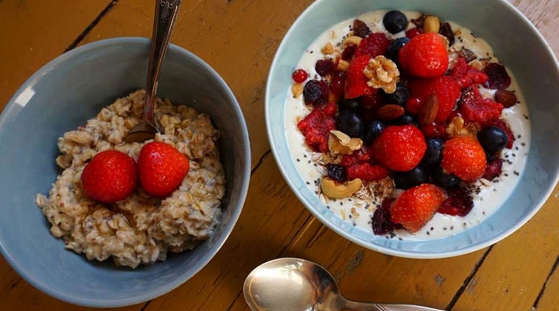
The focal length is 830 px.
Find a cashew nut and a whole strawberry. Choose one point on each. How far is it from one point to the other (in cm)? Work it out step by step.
Cashew nut: pixel (339, 188), depth: about 44.1 cm
Whole strawberry: pixel (109, 176), depth: about 40.6 cm
Gap across the image: about 11.5 cm
Depth gap = 44.1 - 40.6 = 3.5 cm
Straight-line distance = sqrt(gap across the image^2 + depth gap^2) = sqrt(11.5^2 + 3.5^2) = 12.0 cm
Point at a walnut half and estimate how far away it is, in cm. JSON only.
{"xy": [382, 73], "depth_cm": 43.7}
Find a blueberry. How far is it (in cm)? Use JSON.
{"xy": [492, 139], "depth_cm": 44.6}
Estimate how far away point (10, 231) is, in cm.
40.6
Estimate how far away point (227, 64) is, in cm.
46.9
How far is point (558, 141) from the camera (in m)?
0.450
